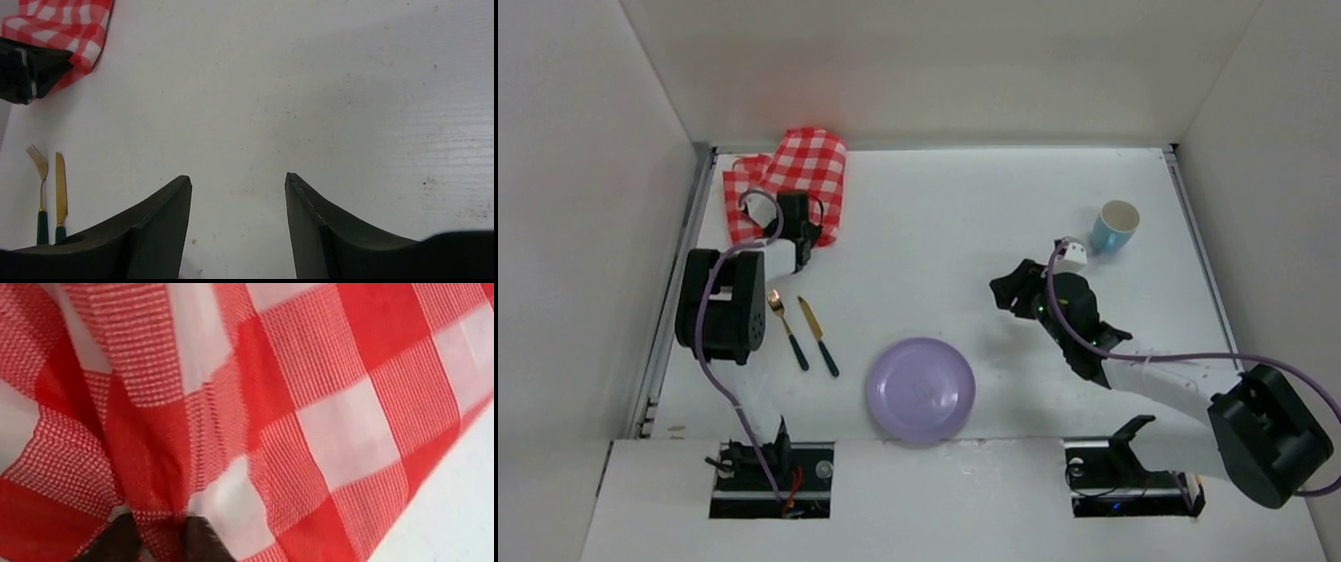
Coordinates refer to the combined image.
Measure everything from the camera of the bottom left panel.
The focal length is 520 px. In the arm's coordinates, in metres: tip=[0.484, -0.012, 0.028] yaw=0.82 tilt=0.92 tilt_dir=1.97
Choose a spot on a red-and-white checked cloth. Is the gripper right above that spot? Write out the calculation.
Red-and-white checked cloth: pixel (320, 343)
Going straight down, the gripper lands at: (169, 527)
Gap right in the image: about 0.056 m
Gap up in the image: about 0.055 m
Image right, in the arm's axes = (cos(yaw), sin(yaw)) = (cos(0.82), sin(0.82)) = (0.682, 0.731)
Image up, in the arm's axes = (-sin(yaw), cos(yaw)) = (-0.731, 0.682)
Move = gap right * image right + gap up * image up = 0.056 * (0.682, 0.731) + 0.055 * (-0.731, 0.682) = (-0.002, 0.078) m
New position = tip + move = (0.484, -0.012) + (-0.002, 0.078) = (0.482, 0.066) m
Distance to move = sqrt((-0.002)^2 + 0.078^2) = 0.078 m
Lined up (within 0.02 m)? 0.078 >= 0.02, so no
